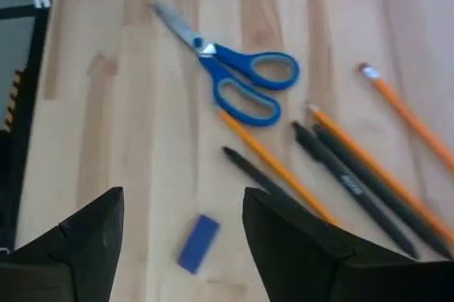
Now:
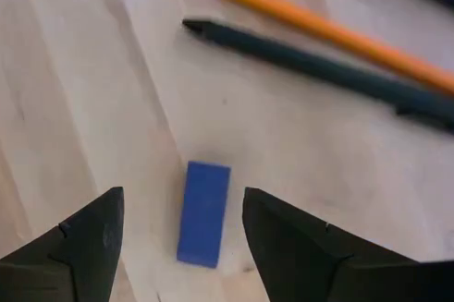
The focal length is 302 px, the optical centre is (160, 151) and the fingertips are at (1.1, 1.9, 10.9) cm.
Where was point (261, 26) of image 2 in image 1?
[259, 163]
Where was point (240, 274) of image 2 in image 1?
[206, 283]
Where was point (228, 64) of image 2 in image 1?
[239, 176]
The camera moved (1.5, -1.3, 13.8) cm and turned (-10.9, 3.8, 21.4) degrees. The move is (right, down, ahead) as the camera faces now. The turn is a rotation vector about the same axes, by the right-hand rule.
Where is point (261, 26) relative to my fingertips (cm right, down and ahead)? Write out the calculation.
Same point in image 1: (259, 163)
Lens distortion: small
Corrected for the turn = (259, 163) rotated by (10.9, -3.8, -21.4) degrees = (226, 73)
Parallax in y = 73 - 26 = 47 px
Pixels from centre = 73 - 151 = -78 px
Depth = (focal length * move down - pixels from centre * move ahead) / parallax = (302 * (-1.3) - (-78) * 13.8) / 47 = (-392.6 - (-1076.4)) / 47 = 683.8 / 47 = 14.5 cm
Right of the camera = (x - centre x) * depth / focal length = (261 - 160) * 14.5 / 302 = 4.8 cm
Down from the camera = (y - centre y) * depth / focal length = (26 - 151) * 14.5 / 302 = -6.0 cm
From the fingertips = (right, down, depth) - fingertips = (4.8, -6.0, 14.5) - (1.1, 1.9, 10.9) = (3.7, -7.9, 3.6) cm
Between the fingers? no
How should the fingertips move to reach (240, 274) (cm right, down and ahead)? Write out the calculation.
Same point in image 1: (206, 283)
Lens distortion: small
Corrected for the turn = (206, 283) rotated by (10.9, -3.8, -21.4) degrees = (216, 199)
Parallax in y = 199 - 274 = -75 px
Pixels from centre = 199 - 151 = 48 px
Depth = (focal length * move down - pixels from centre * move ahead) / parallax = (302 * (-1.3) - 48 * 13.8) / (-75) = (-392.6 - 662.4) / (-75) = -1055 / (-75) = 14.1 cm
Right of the camera = (x - centre x) * depth / focal length = (240 - 160) * 14.1 / 302 = 3.7 cm
Down from the camera = (y - centre y) * depth / focal length = (274 - 151) * 14.1 / 302 = 5.7 cm
From the fingertips = (right, down, depth) - fingertips = (3.7, 5.7, 14.1) - (1.1, 1.9, 10.9) = (2.6, 3.8, 3.2) cm
Between the fingers? no
